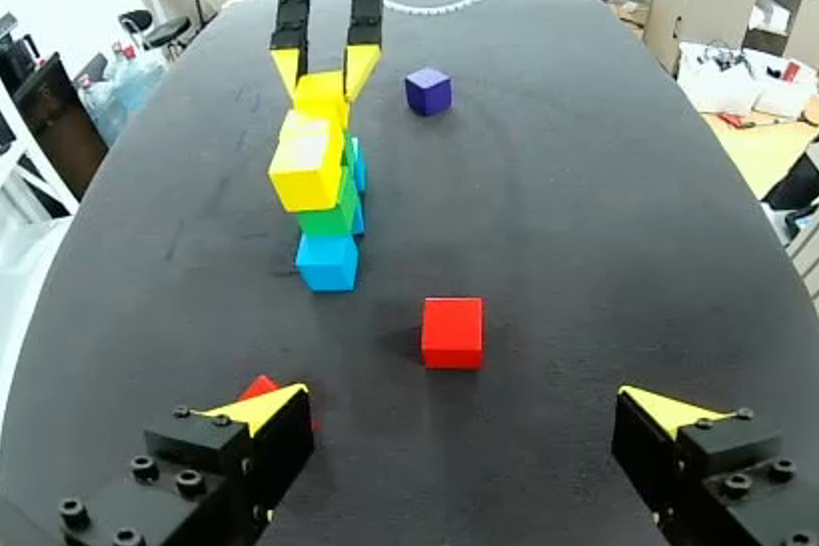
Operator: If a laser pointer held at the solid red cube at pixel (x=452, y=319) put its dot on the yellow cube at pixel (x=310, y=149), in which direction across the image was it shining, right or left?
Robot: Left
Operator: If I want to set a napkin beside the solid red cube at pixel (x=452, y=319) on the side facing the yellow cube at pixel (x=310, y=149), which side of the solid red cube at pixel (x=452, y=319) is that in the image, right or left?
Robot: Left
